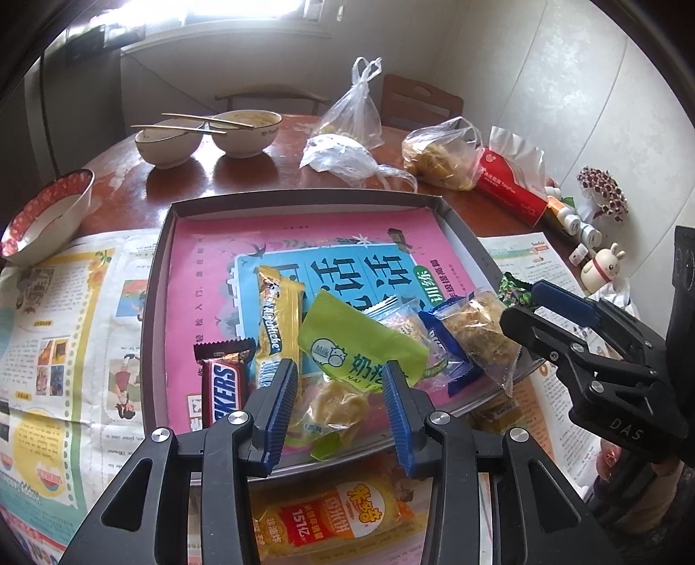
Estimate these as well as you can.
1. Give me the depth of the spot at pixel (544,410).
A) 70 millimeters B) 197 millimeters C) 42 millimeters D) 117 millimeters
B
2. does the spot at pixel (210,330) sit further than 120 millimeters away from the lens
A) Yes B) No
A
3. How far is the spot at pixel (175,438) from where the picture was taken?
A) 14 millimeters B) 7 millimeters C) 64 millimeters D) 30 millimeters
C
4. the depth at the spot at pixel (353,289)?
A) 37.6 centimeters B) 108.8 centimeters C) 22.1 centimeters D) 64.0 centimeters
C
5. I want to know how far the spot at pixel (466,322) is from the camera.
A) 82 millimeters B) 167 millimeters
B
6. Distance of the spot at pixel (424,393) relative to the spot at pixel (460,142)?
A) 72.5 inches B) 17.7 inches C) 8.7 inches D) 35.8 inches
B
